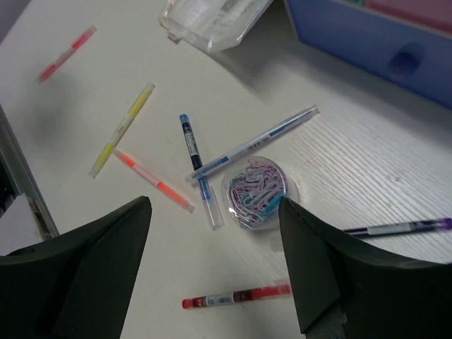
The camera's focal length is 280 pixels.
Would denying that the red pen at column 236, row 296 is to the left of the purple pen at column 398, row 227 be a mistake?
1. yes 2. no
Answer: 1.
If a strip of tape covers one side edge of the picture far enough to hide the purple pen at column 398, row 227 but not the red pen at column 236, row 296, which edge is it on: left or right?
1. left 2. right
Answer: 2.
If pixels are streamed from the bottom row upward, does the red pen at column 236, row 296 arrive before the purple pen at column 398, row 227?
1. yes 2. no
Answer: 1.
